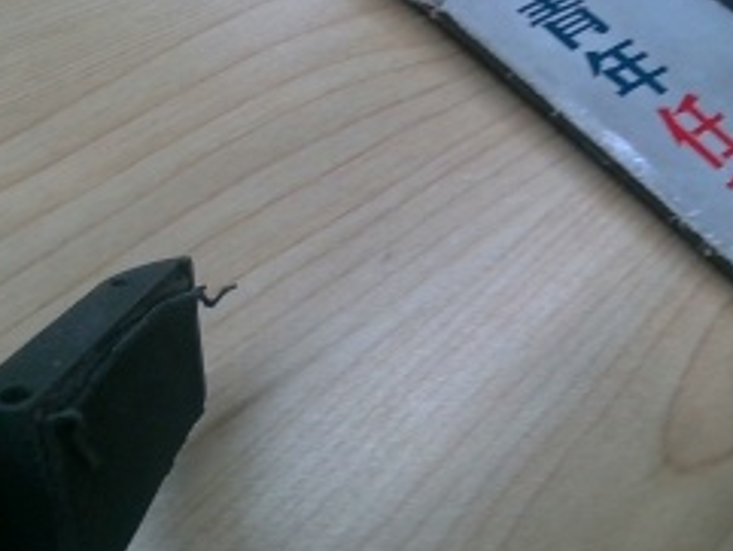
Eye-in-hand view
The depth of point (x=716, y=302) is 12 cm.
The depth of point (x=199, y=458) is 11 cm.
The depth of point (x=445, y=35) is 15 cm.
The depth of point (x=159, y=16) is 15 cm.
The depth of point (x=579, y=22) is 15 cm.
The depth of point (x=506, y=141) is 14 cm.
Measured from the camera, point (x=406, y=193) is 13 cm away.
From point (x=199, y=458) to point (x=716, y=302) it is 10 cm.
